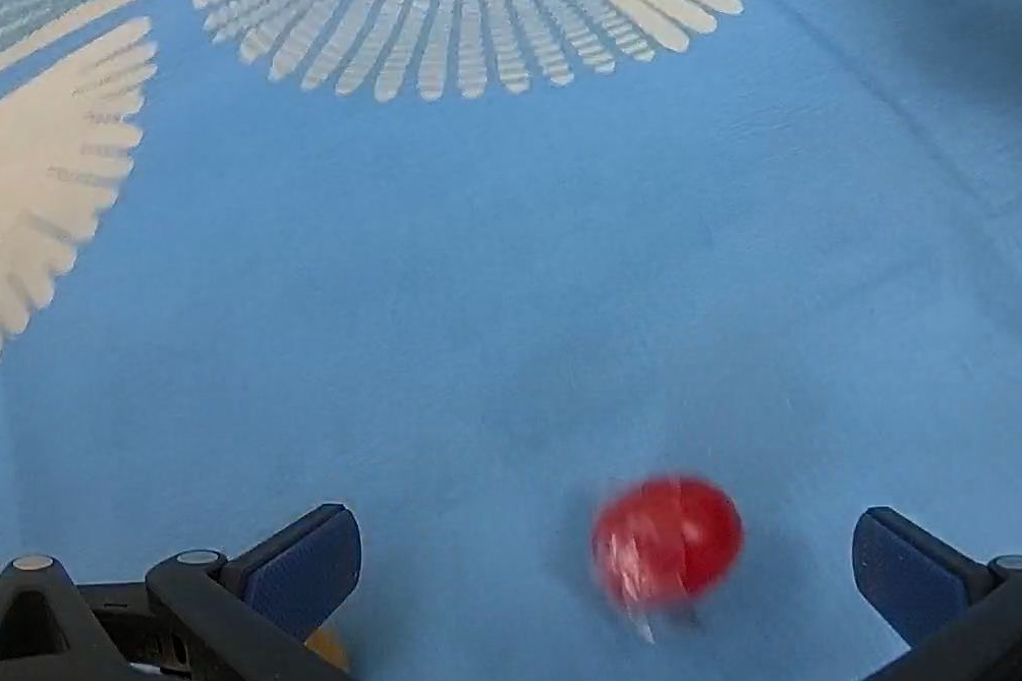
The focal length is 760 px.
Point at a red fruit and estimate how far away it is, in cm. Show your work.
Position in the image: (669, 538)
Endpoints: (598, 577), (733, 507)
Apparent size = √((733 − 598)² + (577 − 507)²) = 152 px
Real size ≈ 3.3 cm
Depth = focal length × real size / apparent size = 760 × 3.3 / 152 = 16.5 cm
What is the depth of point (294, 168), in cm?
23.6
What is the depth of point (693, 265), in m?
0.21
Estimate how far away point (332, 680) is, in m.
0.07
